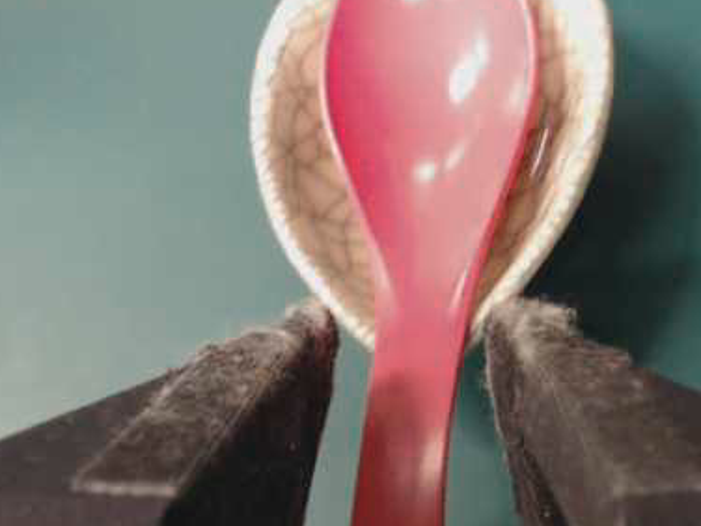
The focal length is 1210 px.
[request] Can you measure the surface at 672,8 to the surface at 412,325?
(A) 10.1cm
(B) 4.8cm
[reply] (A) 10.1cm
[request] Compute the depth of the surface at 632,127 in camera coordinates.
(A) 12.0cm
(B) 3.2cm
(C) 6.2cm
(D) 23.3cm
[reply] (D) 23.3cm
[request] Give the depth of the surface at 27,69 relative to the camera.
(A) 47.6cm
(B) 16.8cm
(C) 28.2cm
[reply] (C) 28.2cm
